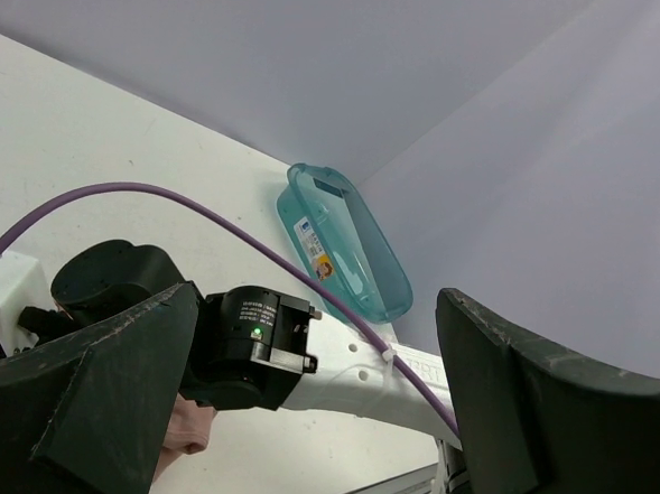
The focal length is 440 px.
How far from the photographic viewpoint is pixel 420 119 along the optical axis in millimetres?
1054

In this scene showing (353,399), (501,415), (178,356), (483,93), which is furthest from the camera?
(483,93)

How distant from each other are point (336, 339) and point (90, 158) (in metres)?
0.507

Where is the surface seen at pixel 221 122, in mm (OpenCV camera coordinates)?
(-223, -255, 901)

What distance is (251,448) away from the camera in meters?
0.574

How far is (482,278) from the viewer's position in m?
0.935

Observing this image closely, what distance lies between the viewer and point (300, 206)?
0.848 metres

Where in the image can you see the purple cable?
(205, 211)

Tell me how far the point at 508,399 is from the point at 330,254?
2.375 feet

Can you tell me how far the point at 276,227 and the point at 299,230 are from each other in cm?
5.1

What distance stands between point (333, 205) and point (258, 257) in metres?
0.351

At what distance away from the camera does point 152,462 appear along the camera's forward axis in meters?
0.117

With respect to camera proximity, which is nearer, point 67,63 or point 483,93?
point 67,63

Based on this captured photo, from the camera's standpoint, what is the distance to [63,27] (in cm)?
66.1

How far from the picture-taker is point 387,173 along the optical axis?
3.794 feet

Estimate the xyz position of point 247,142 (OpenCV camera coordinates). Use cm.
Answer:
(-18.2, -22.9, 96.7)

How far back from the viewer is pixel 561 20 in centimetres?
90.8

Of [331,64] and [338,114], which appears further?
[338,114]
